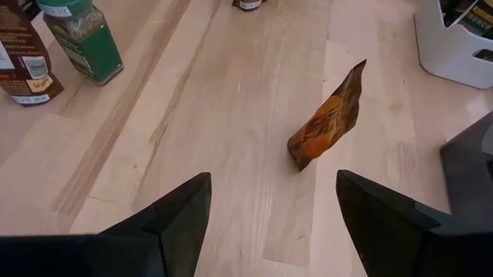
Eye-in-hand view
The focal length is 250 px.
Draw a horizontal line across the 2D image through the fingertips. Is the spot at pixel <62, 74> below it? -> no
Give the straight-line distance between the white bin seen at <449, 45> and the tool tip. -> 42.5 centimeters
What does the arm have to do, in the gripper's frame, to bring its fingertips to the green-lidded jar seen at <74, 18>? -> left by 17.6 centimeters, up by 8.1 centimeters and forward by 16.4 centimeters
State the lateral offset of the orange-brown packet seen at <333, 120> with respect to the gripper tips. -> right by 7.1 centimeters
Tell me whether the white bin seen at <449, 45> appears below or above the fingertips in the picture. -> above
